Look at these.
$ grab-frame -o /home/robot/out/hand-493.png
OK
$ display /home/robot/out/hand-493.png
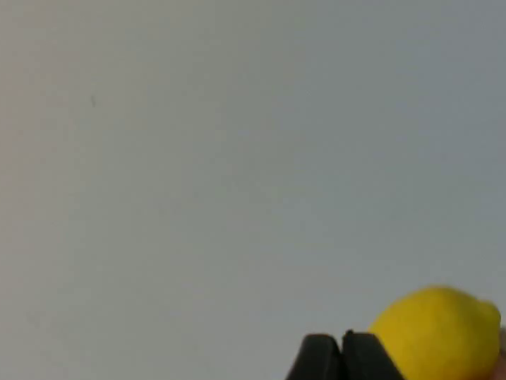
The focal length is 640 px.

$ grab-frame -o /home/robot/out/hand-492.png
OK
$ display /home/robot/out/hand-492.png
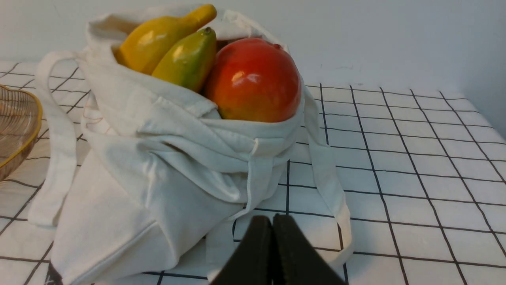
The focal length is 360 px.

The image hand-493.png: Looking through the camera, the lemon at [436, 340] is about 31 cm away.
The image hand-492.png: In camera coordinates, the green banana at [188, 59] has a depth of 22 cm.
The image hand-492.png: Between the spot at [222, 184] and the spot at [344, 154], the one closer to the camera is the spot at [222, 184].
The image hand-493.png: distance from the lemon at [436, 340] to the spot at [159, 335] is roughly 40 cm
